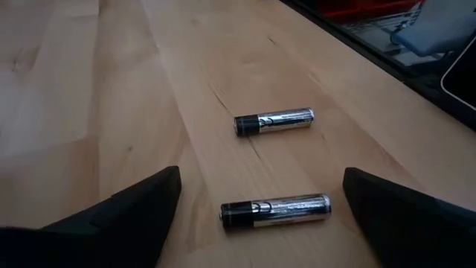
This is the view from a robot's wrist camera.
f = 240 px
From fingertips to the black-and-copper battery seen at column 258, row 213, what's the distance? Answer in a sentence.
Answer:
From the fingertips, the distance to the black-and-copper battery seen at column 258, row 213 comes to 0.020 m.
